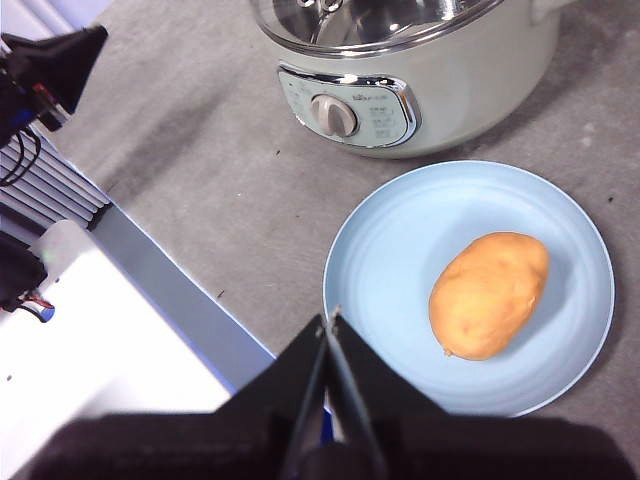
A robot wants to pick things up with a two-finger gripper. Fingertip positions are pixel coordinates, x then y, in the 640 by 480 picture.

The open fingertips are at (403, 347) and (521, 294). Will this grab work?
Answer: No

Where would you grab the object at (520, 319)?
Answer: [[441, 259], [539, 338]]

